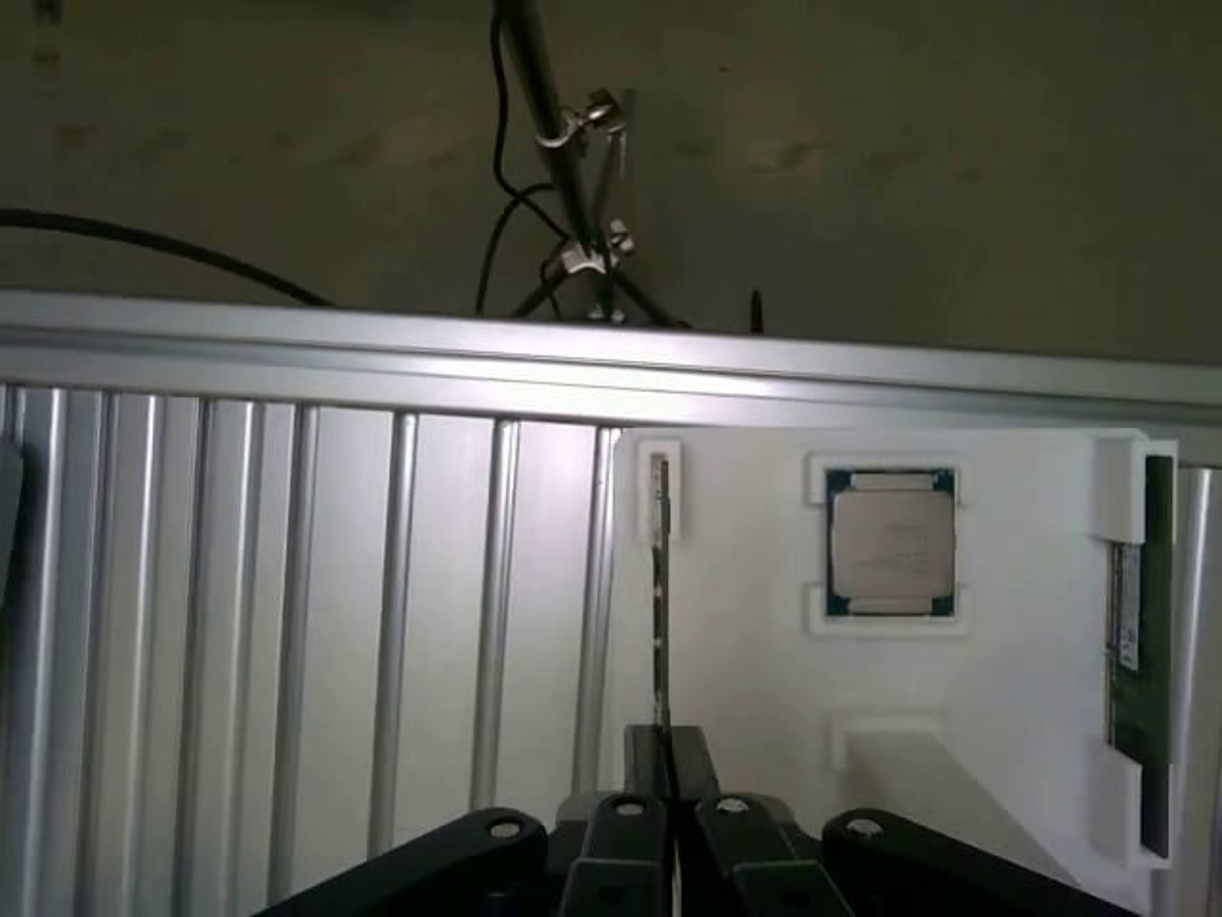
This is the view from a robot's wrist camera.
> what depth is the processor chip at
No need to be exact. Answer in a sentence.
It's 10 inches away.
> Quick one: is the processor chip under 3 inches wide? Write 1 for yes and 0 for no.
1
